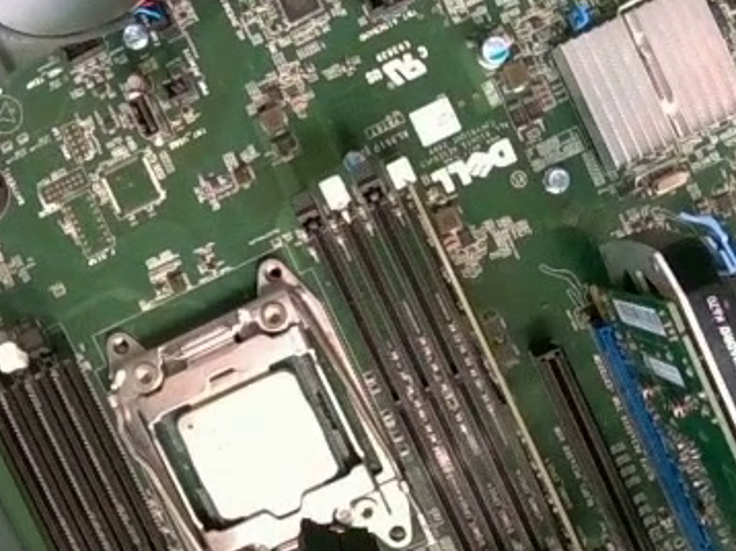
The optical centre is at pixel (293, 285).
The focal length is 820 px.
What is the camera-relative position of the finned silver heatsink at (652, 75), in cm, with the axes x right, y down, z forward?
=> (10.9, -6.4, 24.7)
